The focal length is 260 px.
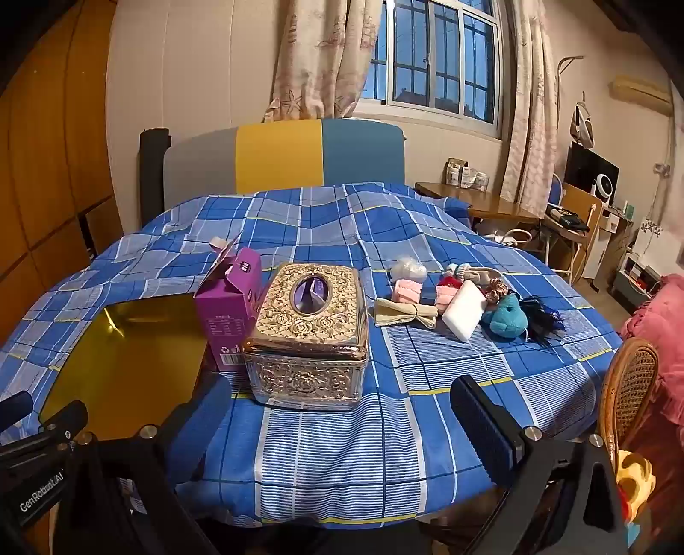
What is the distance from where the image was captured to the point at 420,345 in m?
0.371

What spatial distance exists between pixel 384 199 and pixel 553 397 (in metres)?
0.744

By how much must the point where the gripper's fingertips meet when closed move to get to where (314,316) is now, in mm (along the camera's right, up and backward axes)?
(-26, 19, -123)

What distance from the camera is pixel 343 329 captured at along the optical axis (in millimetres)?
243

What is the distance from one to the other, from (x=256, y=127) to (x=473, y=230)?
3.722 ft

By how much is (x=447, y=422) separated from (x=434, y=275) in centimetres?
35.3

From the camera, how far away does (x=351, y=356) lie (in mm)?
228

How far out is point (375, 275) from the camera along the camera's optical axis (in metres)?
0.530

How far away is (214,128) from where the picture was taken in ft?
3.382

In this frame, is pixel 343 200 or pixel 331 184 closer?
pixel 343 200

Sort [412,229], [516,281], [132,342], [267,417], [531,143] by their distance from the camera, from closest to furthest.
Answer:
[267,417]
[132,342]
[516,281]
[412,229]
[531,143]

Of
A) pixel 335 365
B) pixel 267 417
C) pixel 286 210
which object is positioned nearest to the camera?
pixel 335 365

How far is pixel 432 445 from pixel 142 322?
0.504m

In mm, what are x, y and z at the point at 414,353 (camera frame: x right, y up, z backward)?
(105, -77, -357)

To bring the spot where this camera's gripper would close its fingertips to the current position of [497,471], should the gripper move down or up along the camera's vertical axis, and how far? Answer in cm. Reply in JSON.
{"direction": "down", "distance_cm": 1.8}

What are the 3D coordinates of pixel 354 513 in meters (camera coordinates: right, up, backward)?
(0.014, -0.210, -0.193)

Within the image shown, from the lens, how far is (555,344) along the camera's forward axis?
0.359 meters

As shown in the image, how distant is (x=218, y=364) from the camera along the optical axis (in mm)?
302

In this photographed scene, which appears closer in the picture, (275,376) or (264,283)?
(275,376)

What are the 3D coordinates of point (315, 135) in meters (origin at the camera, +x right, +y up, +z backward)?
(-0.106, 0.702, -0.966)

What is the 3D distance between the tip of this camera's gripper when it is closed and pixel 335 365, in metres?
0.102

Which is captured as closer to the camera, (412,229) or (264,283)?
(264,283)

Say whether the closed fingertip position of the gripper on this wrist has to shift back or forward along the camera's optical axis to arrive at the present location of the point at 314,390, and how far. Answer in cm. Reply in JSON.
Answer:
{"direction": "forward", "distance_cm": 11.8}

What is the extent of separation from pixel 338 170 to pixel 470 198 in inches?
26.99

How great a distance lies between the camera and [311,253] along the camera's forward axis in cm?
61.0

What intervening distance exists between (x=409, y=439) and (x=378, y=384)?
0.078 metres

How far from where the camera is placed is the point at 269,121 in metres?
1.047
